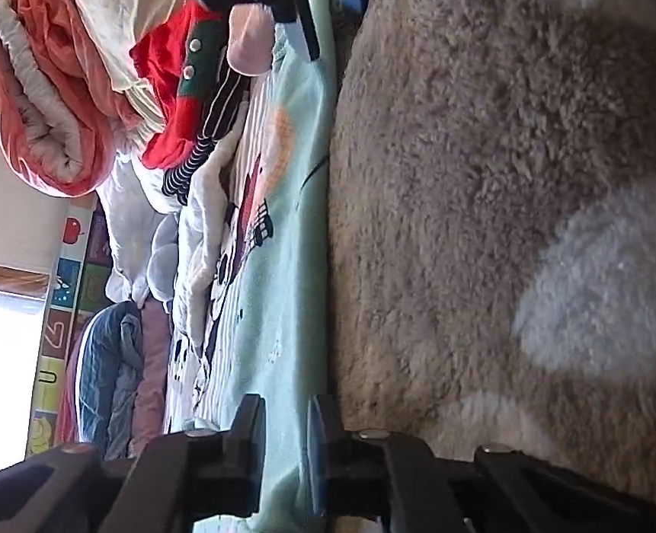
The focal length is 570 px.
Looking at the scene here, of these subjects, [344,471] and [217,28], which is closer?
[344,471]

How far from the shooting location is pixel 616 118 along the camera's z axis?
3.40 inches

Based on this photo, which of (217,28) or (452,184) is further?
(217,28)

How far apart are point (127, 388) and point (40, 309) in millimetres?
704

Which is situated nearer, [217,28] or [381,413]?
[381,413]

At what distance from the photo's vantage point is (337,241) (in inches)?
7.73

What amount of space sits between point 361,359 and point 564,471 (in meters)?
0.08

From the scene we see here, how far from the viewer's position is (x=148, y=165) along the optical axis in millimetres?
675

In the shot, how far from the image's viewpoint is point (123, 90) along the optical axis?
0.77 meters

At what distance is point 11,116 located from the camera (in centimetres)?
85.0

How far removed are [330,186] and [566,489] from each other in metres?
0.15

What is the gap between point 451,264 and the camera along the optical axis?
0.12 m

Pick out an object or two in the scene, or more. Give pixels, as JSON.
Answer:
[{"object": "mint garment", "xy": [284, 273]}]

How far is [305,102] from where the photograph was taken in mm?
236

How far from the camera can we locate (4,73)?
0.82 metres

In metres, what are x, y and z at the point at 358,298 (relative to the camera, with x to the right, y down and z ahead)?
(0.009, 0.009, 0.169)

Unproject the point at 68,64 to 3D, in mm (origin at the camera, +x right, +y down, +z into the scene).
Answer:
(-419, -334, 818)

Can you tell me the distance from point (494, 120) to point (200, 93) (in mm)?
486
